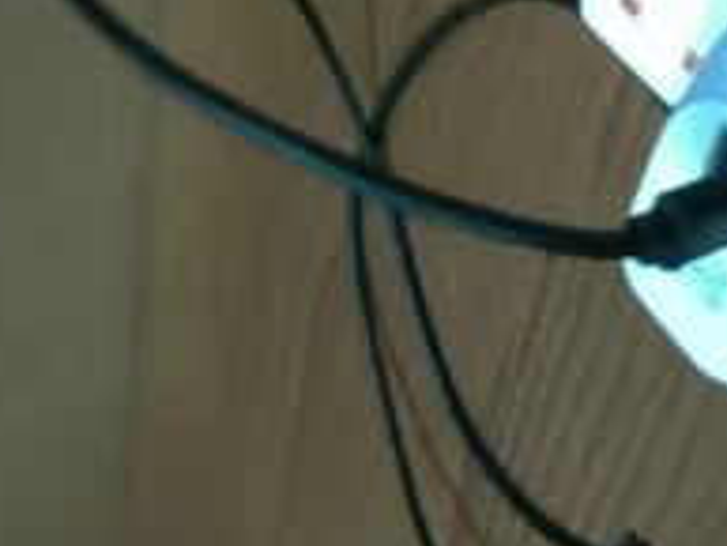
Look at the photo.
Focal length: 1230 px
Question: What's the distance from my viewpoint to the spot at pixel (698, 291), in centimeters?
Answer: 21.8 centimeters

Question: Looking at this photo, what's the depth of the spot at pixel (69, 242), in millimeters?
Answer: 666 millimeters

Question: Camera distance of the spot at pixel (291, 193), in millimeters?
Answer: 499 millimeters

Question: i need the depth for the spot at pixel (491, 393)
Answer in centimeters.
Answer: 40.8 centimeters

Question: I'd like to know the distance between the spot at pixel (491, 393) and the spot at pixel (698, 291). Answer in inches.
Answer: 7.7 inches

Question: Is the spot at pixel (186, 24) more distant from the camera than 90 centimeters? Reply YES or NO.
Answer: NO

